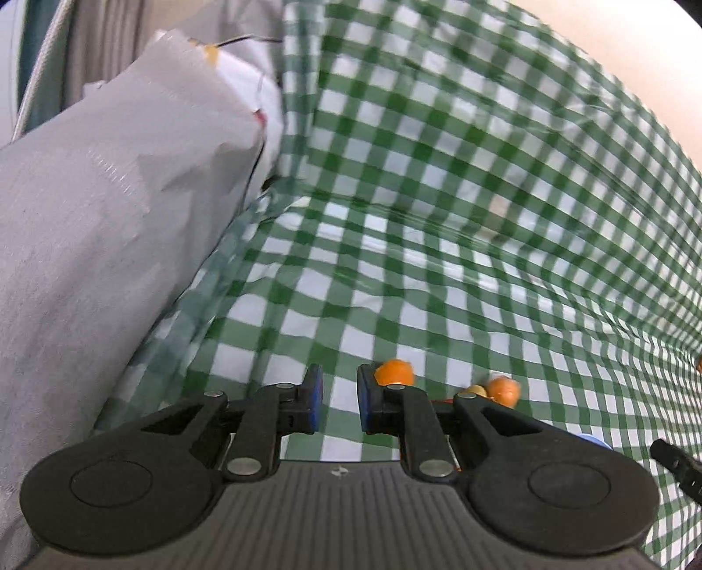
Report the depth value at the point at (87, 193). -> About 148 millimetres.
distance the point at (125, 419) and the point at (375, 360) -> That's roughly 233 millimetres.
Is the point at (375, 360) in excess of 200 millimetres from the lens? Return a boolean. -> true
